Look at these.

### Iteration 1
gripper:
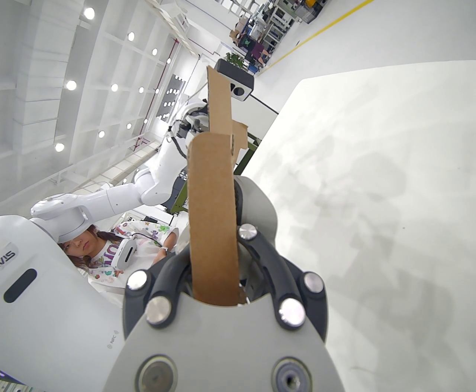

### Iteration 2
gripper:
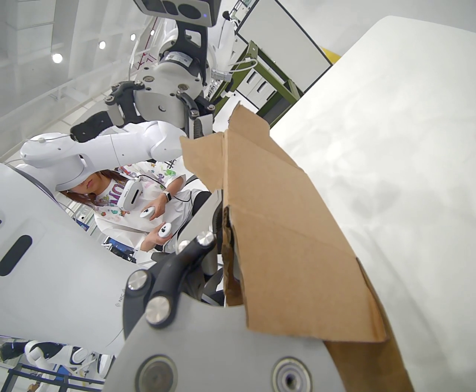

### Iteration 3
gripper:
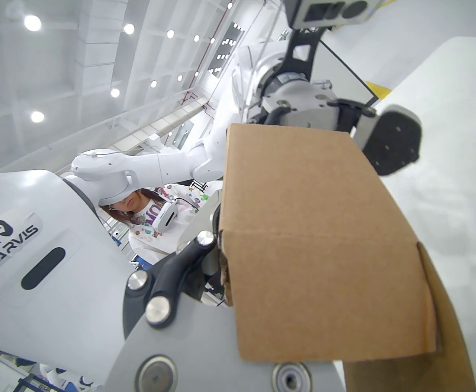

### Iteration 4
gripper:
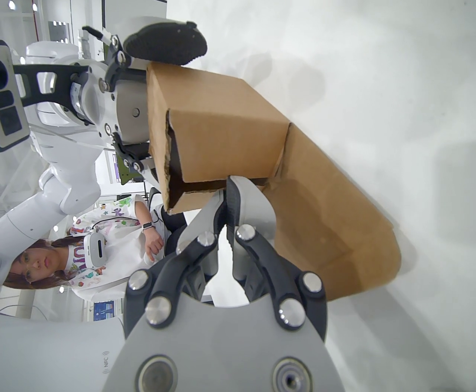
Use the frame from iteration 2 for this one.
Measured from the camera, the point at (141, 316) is 5.8 cm away.
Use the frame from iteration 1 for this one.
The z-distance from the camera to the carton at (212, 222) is 8.6 cm.
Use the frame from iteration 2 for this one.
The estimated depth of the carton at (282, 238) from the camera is 7.7 cm.
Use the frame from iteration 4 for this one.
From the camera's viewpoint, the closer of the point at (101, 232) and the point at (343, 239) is the point at (343, 239).
